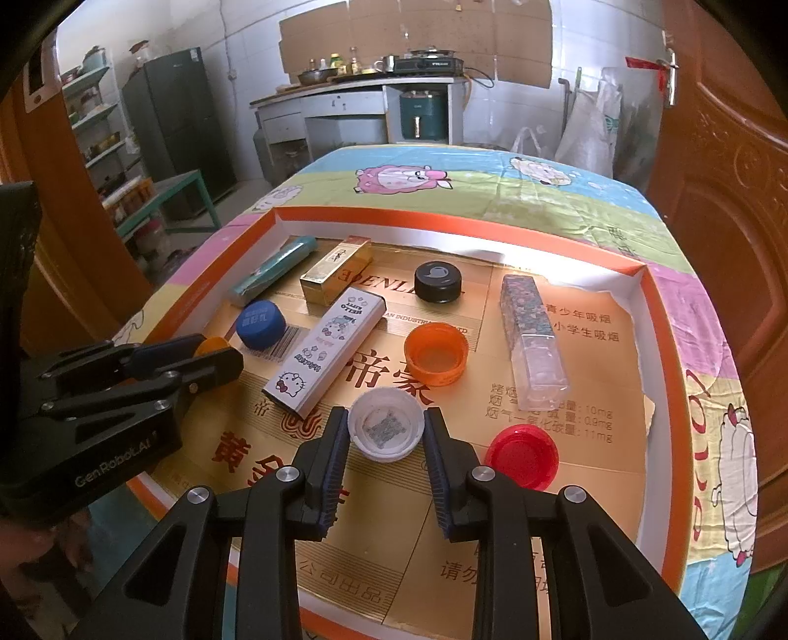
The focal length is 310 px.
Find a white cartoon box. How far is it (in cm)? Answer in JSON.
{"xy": [325, 347], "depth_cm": 14.7}
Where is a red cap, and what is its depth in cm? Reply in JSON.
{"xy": [522, 456], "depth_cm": 10.9}
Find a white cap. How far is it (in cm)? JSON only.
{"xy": [385, 429], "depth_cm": 11.8}
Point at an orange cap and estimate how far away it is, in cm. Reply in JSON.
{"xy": [436, 352], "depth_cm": 14.9}
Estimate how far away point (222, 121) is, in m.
1.867
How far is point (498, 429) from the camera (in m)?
0.126
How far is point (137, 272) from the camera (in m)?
0.224
